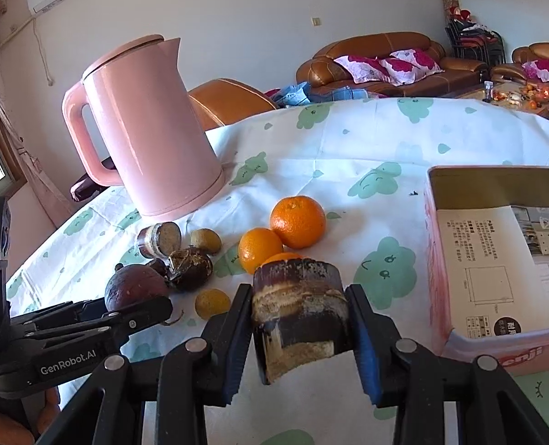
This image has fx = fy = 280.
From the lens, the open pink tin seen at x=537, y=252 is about 14.1 cm away.
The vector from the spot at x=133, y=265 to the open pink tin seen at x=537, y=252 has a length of 31.0 cm.
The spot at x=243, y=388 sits 14.7 cm from the camera.
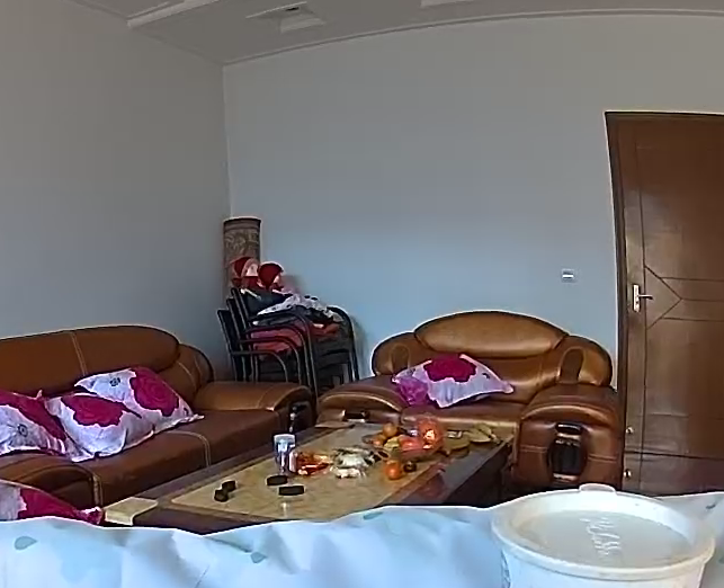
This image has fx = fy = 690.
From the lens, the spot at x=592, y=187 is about 416.4 cm away.
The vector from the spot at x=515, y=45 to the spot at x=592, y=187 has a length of 105.2 cm.
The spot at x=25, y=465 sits 198.8 cm from the camera.
